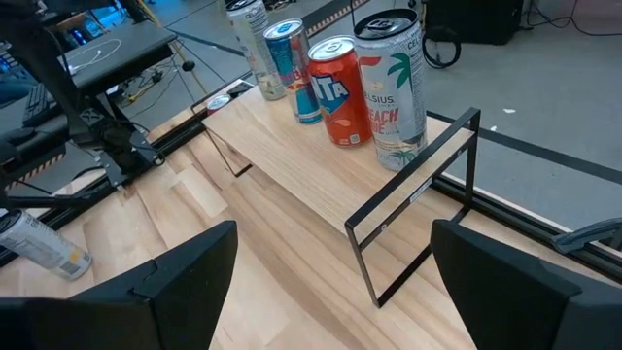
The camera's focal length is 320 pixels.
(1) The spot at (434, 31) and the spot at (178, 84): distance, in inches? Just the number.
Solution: 101.9
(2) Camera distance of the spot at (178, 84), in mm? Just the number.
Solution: 3398
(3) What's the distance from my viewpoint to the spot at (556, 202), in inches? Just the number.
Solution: 51.6
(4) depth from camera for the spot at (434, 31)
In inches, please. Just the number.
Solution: 89.8
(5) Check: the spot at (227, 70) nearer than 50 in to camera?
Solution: No.
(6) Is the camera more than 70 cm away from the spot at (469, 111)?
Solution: No.
